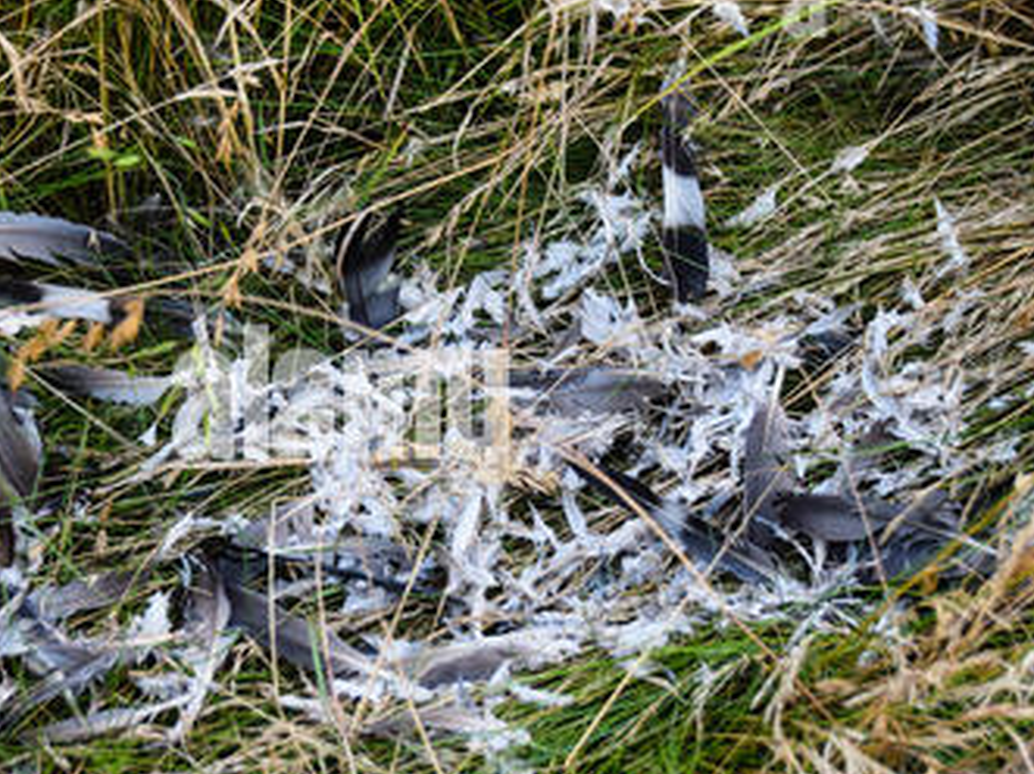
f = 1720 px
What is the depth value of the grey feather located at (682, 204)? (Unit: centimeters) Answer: approx. 95.9 centimeters
